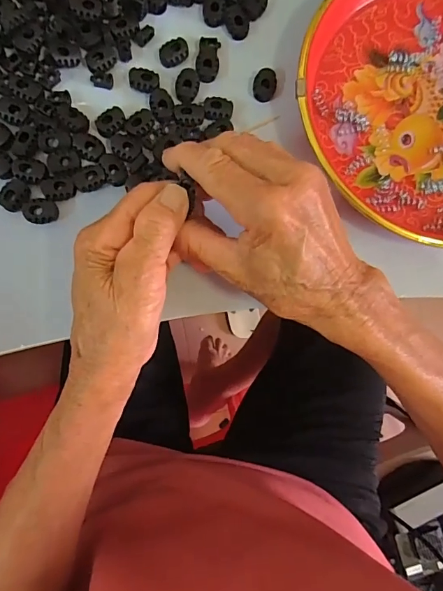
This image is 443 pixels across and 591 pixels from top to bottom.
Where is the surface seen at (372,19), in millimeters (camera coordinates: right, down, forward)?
(115, -211, 311)

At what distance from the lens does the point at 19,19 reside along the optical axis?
0.27 m

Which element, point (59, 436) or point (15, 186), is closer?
point (59, 436)

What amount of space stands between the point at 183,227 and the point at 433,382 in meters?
0.17

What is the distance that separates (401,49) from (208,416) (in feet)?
1.93

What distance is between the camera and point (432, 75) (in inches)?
12.23

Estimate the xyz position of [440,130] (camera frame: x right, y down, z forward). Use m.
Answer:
(0.166, -0.125, 0.309)

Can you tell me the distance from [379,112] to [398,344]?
0.595ft

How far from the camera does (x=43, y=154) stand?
27.7 centimetres

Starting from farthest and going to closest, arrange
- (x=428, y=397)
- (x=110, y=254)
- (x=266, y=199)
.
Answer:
(x=428, y=397)
(x=110, y=254)
(x=266, y=199)

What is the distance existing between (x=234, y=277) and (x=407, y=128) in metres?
0.19

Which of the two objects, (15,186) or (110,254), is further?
(15,186)

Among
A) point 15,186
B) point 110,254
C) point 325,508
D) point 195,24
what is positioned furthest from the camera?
point 325,508

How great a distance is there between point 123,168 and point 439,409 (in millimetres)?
256

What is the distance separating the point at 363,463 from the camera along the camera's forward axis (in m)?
0.43

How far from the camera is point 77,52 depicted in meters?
0.28

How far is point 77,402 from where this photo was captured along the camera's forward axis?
0.728 ft

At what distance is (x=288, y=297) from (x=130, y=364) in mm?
94

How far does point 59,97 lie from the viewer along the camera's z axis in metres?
0.28

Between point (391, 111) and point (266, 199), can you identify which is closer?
point (266, 199)

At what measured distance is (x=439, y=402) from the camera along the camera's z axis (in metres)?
0.24

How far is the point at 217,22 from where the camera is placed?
30.2 centimetres

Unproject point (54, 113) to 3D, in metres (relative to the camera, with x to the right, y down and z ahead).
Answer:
(-0.115, -0.125, 0.280)
